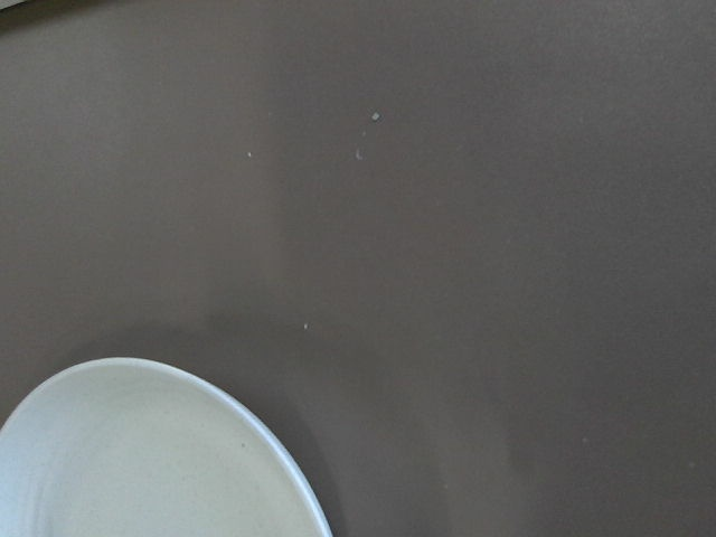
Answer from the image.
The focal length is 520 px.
**Question:** For this image, determine the depth of the point at (272, 239).
**Answer:** 23.0 cm

**Question:** What's the camera's distance to the point at (341, 332)?
**Answer:** 21.7 cm

**Question:** What's the depth of the point at (559, 69) in this frame?
**Answer:** 19.1 cm

**Question:** Say which is nearer to the lens: the point at (282, 442) or the point at (62, 335).
**Answer:** The point at (282, 442)

